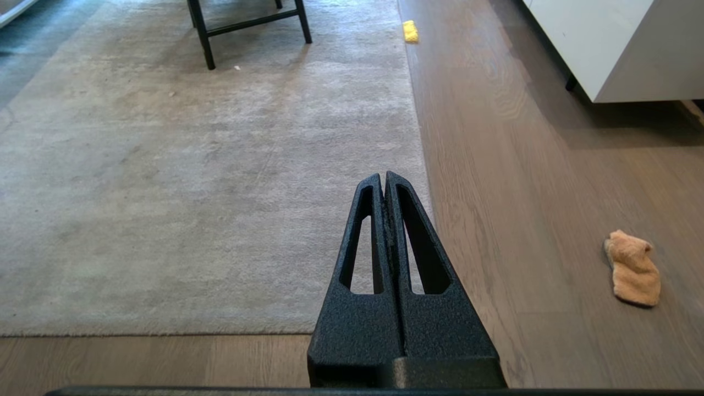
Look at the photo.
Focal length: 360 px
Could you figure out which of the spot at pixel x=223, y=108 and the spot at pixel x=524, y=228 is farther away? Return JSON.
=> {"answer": "spot at pixel x=223, y=108"}
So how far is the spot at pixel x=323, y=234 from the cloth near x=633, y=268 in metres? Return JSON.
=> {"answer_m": 0.691}
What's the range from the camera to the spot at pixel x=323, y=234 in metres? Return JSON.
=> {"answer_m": 0.876}
